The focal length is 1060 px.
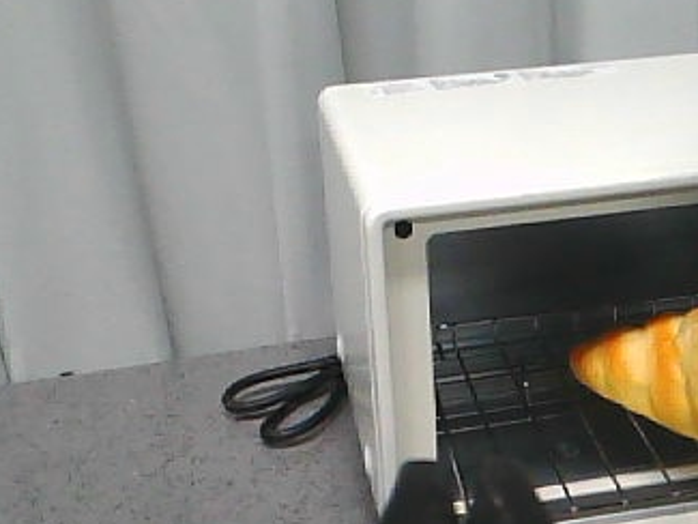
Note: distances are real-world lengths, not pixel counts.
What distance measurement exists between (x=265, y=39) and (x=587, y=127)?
0.836 feet

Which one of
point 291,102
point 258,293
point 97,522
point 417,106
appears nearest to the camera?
point 417,106

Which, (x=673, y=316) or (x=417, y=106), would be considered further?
(x=417, y=106)

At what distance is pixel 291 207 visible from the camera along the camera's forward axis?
2.340 ft

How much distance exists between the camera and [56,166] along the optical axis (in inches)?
26.90

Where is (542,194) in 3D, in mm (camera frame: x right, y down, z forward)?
(78, -27, 422)

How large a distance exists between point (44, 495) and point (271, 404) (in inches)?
5.37

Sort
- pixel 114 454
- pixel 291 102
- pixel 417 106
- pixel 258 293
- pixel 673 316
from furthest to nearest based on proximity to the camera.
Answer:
pixel 258 293 → pixel 291 102 → pixel 114 454 → pixel 417 106 → pixel 673 316

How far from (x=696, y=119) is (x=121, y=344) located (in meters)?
0.419

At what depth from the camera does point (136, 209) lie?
71.2cm

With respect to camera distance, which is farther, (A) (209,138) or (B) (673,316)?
(A) (209,138)

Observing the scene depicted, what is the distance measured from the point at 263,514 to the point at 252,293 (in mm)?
203

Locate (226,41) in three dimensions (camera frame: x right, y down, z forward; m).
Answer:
(-0.077, -0.139, 0.678)

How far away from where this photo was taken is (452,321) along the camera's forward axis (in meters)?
0.565

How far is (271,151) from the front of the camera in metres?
0.700

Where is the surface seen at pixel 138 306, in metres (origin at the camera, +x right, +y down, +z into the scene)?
(-0.139, 0.029, 0.729)

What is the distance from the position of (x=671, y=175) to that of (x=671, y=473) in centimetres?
16.0

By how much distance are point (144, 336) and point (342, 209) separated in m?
0.275

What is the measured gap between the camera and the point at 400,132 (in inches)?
19.97

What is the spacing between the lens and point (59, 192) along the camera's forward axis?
69.0 cm

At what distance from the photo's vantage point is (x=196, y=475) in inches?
24.24

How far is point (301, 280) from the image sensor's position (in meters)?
0.736

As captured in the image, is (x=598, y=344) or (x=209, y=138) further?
(x=209, y=138)
